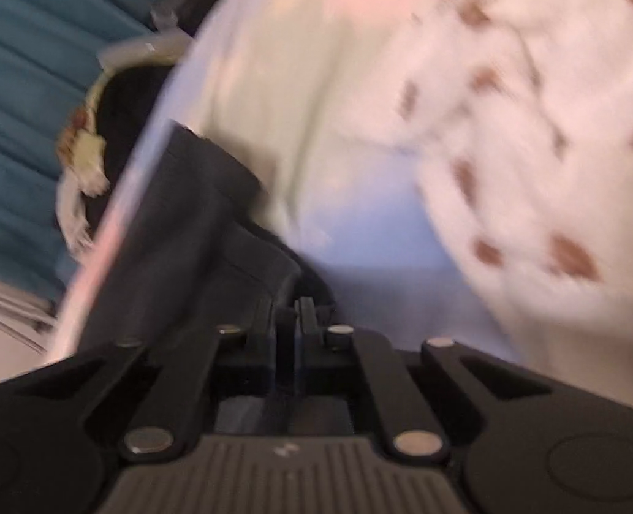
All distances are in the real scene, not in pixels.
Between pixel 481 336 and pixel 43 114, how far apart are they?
5.484ft

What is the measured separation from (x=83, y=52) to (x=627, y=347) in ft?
5.636

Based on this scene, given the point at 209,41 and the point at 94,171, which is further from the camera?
the point at 94,171

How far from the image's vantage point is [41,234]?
1524mm

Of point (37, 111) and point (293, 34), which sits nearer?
point (293, 34)

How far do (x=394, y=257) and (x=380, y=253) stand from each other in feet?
0.034

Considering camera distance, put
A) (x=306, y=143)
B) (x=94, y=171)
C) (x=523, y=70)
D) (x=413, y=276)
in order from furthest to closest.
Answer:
(x=94, y=171) → (x=306, y=143) → (x=413, y=276) → (x=523, y=70)

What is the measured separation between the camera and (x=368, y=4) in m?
0.310

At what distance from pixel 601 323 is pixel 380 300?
121 millimetres

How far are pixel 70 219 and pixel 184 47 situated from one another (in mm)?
617

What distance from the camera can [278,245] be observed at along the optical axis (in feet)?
0.933

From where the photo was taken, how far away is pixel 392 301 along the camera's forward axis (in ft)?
0.741

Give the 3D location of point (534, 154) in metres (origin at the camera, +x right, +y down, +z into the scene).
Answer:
(0.080, -0.035, 0.152)

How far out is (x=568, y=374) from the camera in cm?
13.8

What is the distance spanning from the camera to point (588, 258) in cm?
13.1

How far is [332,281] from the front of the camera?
262mm

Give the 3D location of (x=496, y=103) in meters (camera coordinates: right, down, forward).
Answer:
(0.072, -0.058, 0.164)

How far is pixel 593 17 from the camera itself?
133 mm

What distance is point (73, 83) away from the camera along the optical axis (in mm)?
1386

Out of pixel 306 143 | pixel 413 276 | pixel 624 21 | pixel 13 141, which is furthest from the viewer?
pixel 13 141

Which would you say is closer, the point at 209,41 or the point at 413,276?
the point at 413,276

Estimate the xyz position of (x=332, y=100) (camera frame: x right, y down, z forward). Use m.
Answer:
(0.012, -0.110, 0.310)

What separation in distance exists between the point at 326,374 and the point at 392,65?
0.230 m
